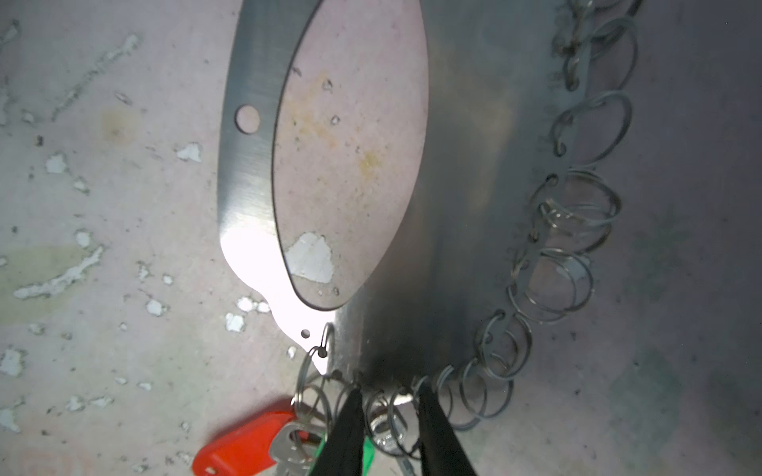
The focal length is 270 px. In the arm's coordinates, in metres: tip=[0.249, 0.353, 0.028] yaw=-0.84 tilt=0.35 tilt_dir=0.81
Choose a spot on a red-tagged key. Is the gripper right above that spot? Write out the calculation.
Red-tagged key: at (236, 455)
Where the gripper would land: (385, 381)
Offset right in the image ≈ -0.061 m
Offset up in the image ≈ -0.029 m
Image right, in the arm's axes = (cos(yaw), sin(yaw)) = (cos(-0.84), sin(-0.84)) = (0.667, -0.745)
Image up, in the arm's axes = (-sin(yaw), cos(yaw)) = (0.745, 0.667)
Move = offset right · image right + offset up · image up = -0.061 · (0.667, -0.745) + (-0.029) · (0.745, 0.667) = (-0.062, 0.026) m
Goal = tip + move = (0.249, 0.353) + (-0.062, 0.026) = (0.187, 0.379) m
Length of the move = √((-0.062)² + 0.026²) = 0.067 m
Lined up (within 0.02 m)? 0.067 ≥ 0.02, so no
